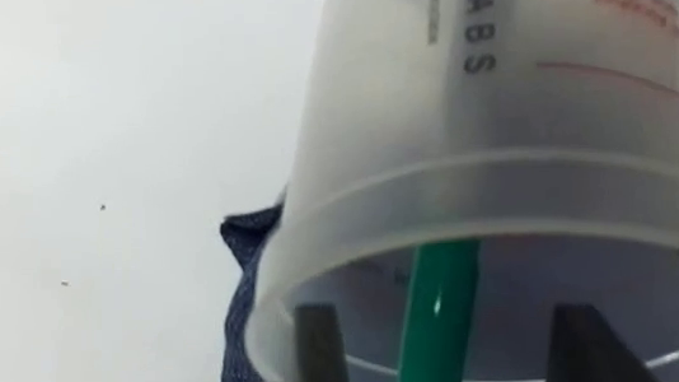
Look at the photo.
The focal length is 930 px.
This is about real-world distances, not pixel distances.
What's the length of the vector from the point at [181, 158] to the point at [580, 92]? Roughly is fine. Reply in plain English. The Euclidean distance from the point at [181, 158] to the point at [580, 92] measures 0.20 metres.
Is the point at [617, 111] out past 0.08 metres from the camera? Yes
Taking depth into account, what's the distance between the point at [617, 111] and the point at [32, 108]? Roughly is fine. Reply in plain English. A straight line from the point at [617, 111] to the point at [32, 108] would be 0.21 metres long.
